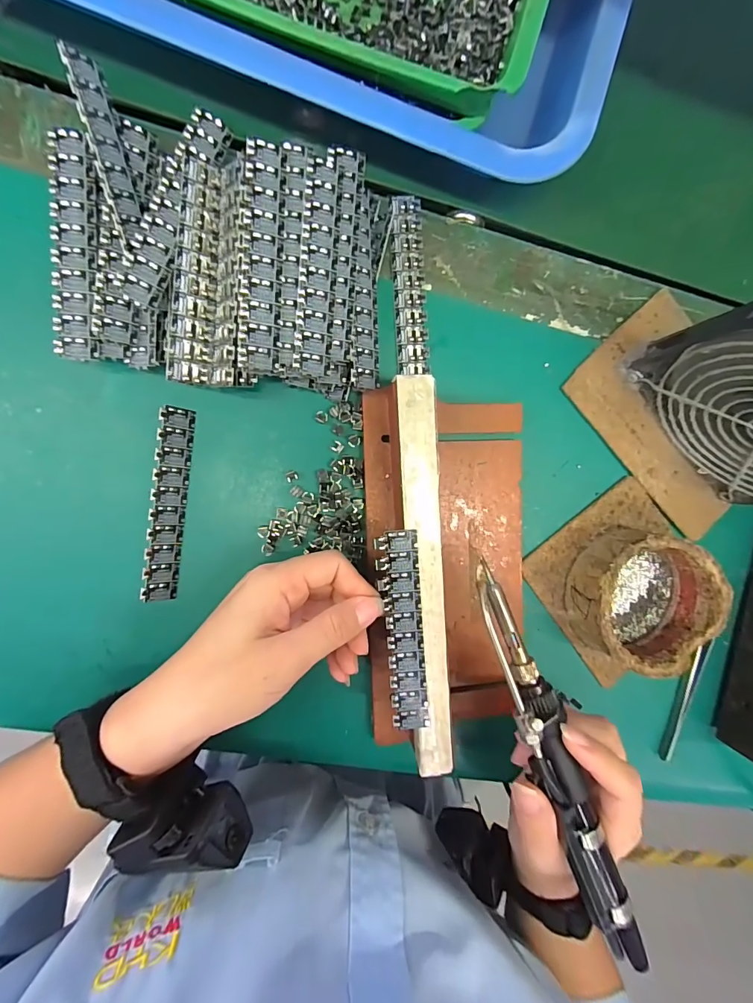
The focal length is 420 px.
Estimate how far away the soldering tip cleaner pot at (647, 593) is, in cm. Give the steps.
Opposite edges: (563, 600), (732, 600)
Actual size ≈ 10.7 cm
Size in the image = 732 − 563 = 169 px
Distance = focal length × actual size / size in the image = 420 × 10.7 / 169 = 26.6 cm
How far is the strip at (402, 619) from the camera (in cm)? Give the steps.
Opposite edges: (394, 530), (408, 730)
Actual size ≈ 10.9 cm
Size in the image = √((408 − 394)² + (730 − 530)²) = 200 px
Distance = focal length × actual size / size in the image = 420 × 10.9 / 200 = 22.9 cm
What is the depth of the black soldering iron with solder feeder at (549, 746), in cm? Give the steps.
Opposite edges: (479, 557), (645, 972)
Actual size ≈ 21.9 cm
Size in the image = √((645 − 479)² + (972 − 557)²) = 447 px
Distance = focal length × actual size / size in the image = 420 × 21.9 / 447 = 20.6 cm
